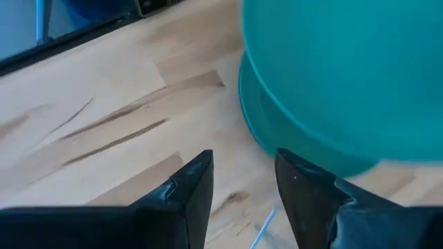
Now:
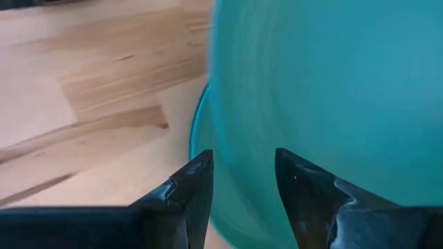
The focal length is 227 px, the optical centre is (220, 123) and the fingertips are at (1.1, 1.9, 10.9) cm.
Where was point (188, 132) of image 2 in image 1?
[237, 88]
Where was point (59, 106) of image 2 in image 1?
[155, 77]
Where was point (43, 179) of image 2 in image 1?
[151, 122]
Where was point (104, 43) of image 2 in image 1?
[177, 35]
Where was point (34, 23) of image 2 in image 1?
[137, 31]
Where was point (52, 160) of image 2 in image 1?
[155, 110]
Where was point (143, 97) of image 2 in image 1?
[204, 66]
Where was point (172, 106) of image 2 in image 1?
[224, 71]
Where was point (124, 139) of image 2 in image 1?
[196, 95]
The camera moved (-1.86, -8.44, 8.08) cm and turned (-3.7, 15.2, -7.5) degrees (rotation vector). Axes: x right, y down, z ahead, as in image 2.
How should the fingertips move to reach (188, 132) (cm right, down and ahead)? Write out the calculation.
Match in image 1: (237, 88)
Lens distortion: small
Without the rotation = (237, 88) rotated by (3.7, -15.2, 7.5) degrees = (182, 71)
Disparity in y = 71 - 132 = -61 px
Pixels from centre = 71 - 123 = -52 px
Depth = (focal length * move down - pixels from centre * move ahead) / disparity = (227 * (-8.44) - (-52) * 8.08) / (-61) = (-1915.88 - (-420.16)) / (-61) = -1495.72 / (-61) = 24.5 cm
Right of the camera = (x - centre x) * depth / focal length = (188 - 220) * 24.5 / 227 = -3.5 cm
Down from the camera = (y - centre y) * depth / focal length = (132 - 123) * 24.5 / 227 = 1.0 cm
From the fingertips = (right, down, depth) - fingertips = (-3.5, 1.0, 24.5) - (1.1, 1.9, 10.9) = (-4.6, -0.9, 13.6) cm
Would the fingertips close on that exact spot? no
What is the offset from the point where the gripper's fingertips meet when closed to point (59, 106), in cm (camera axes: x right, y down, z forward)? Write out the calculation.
Match in image 1: (155, 77)
Lens distortion: small
Without the rotation = (155, 77) rotated by (3.7, -15.2, 7.5) degrees = (90, 41)
Disparity in y = 41 - 106 = -65 px
Pixels from centre = 41 - 123 = -82 px
Depth = (focal length * move down - pixels from centre * move ahead) / disparity = (227 * (-8.44) - (-82) * 8.08) / (-65) = (-1915.88 - (-662.56)) / (-65) = -1253.32 / (-65) = 19.3 cm
Right of the camera = (x - centre x) * depth / focal length = (59 - 220) * 19.3 / 227 = -13.7 cm
Down from the camera = (y - centre y) * depth / focal length = (106 - 123) * 19.3 / 227 = -1.4 cm
From the fingertips = (right, down, depth) - fingertips = (-13.7, -1.4, 19.3) - (1.1, 1.9, 10.9) = (-14.8, -3.3, 8.4) cm
Would the fingertips close on that exact spot? no
